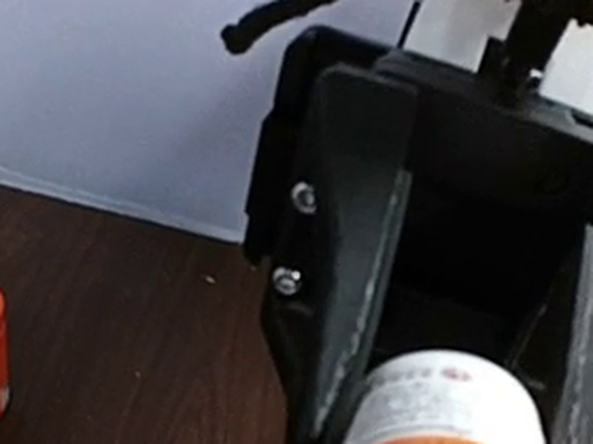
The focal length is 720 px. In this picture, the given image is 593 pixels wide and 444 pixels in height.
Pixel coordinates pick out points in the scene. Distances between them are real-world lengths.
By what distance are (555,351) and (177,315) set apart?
56.0cm

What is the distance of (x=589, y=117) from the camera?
152mm

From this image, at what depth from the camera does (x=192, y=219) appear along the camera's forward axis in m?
0.81

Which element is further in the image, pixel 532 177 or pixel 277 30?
pixel 277 30

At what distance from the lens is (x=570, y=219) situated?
0.470 feet

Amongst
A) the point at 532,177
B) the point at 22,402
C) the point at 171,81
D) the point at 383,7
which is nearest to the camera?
the point at 532,177

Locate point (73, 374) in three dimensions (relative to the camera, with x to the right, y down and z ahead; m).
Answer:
(-0.184, 0.122, 0.558)

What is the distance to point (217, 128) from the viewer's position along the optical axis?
0.75 metres

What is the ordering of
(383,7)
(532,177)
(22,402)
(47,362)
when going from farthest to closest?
1. (383,7)
2. (47,362)
3. (22,402)
4. (532,177)

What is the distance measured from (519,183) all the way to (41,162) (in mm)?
731

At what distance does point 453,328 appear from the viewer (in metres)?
0.16

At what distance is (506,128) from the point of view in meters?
0.14

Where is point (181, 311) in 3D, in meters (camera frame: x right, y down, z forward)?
(-0.106, 0.082, 0.653)

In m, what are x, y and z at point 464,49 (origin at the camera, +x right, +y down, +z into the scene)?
(0.038, -0.040, 0.157)

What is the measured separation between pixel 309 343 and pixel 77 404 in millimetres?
483

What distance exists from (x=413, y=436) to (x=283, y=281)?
2.96 inches

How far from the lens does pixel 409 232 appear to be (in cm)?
16.5

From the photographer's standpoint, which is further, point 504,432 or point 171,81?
point 171,81

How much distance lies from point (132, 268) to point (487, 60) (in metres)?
0.57

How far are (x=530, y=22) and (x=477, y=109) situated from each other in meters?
0.02

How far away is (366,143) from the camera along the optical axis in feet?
0.42

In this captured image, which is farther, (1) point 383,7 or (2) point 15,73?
(2) point 15,73

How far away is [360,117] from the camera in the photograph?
0.13 meters
